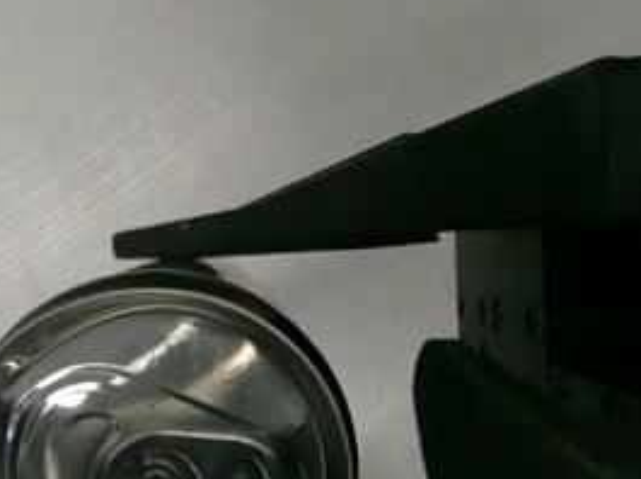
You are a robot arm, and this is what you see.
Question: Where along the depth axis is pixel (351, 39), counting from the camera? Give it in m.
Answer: 0.480 meters

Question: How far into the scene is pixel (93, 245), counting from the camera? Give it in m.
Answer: 0.472 meters

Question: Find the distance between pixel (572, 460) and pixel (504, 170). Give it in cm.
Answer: 6.0 centimeters

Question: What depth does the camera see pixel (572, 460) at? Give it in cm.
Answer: 9.7 centimeters

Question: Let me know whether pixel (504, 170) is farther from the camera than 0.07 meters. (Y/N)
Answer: Y

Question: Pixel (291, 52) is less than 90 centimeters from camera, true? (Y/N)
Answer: Y

